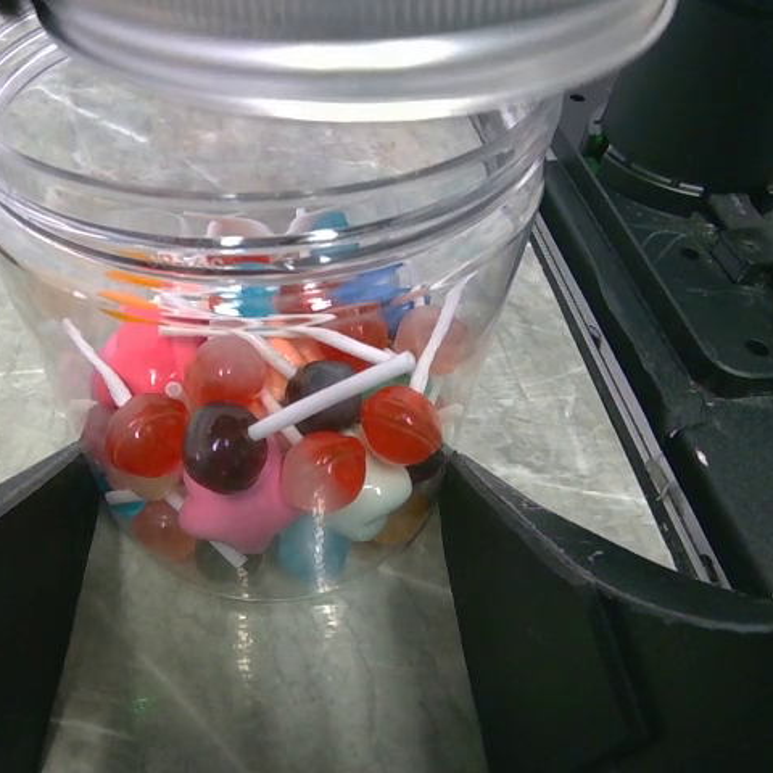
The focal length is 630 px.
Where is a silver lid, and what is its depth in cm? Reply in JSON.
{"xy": [308, 60], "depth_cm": 5.9}
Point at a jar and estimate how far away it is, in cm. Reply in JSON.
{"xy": [261, 301], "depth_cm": 7.7}
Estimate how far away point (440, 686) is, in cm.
12.5
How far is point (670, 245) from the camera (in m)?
0.198
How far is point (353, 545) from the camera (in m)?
0.123
